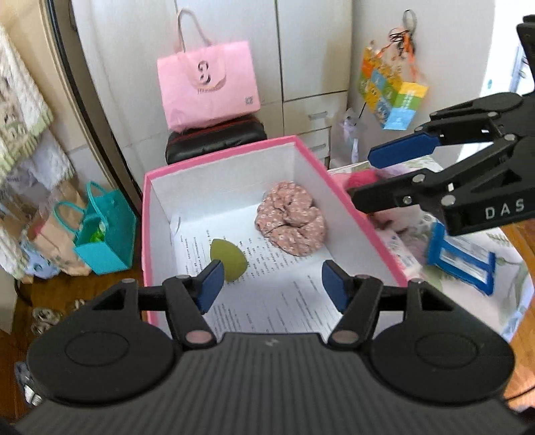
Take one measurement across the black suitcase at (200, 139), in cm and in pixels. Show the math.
True size ≈ 35.0 cm
Edge pixels: (165, 149), (263, 124)
Size in the image = √((263 - 165)² + (149 - 124)²) = 101 px
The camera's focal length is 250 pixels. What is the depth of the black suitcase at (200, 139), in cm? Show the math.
Depth = focal length × true size / size in the image = 250 × 35.0 / 101 = 86.6 cm
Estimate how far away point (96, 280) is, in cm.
101.2
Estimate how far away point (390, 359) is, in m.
0.05
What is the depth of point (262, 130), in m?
0.84
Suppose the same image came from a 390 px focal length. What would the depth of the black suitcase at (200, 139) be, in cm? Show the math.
Depth = focal length × true size / size in the image = 390 × 35.0 / 101 = 135.1 cm
